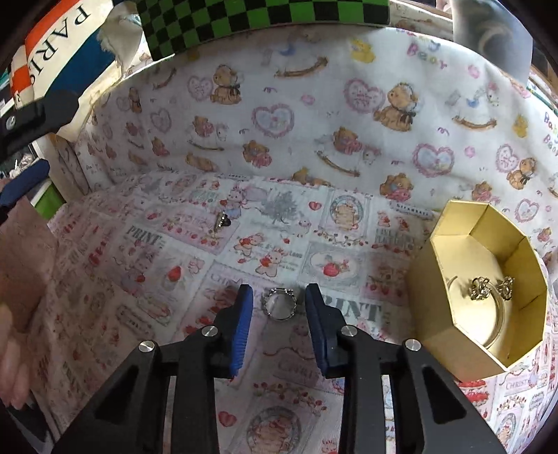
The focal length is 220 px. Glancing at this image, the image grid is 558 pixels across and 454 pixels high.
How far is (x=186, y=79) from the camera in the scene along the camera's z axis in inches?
5.48

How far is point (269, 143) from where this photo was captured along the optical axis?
0.175 meters

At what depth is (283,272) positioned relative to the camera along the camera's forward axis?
0.464 feet

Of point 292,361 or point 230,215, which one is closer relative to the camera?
point 292,361

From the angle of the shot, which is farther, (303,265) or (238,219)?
(238,219)

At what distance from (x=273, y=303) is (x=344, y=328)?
0.057 m

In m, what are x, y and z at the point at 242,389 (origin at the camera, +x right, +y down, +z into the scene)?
(-0.020, 0.085, 0.095)

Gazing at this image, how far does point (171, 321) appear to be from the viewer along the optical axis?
12.3 centimetres

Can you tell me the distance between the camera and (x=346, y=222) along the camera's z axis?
0.162m

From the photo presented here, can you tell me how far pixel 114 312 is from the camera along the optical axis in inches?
4.94

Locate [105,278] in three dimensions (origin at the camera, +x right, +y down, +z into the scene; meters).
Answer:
(-0.162, 0.040, 0.148)

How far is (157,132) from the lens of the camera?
20.1 centimetres

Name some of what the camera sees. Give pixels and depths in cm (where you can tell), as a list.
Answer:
- open gold box (439,335): 7.7 cm
- printed cloth (348,244): 14.9 cm
- silver ring (279,305)

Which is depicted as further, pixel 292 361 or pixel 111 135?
pixel 111 135

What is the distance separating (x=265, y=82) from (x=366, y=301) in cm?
16.8

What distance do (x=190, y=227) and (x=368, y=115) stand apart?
6.53 inches

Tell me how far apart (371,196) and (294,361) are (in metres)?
0.145

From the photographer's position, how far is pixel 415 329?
102mm
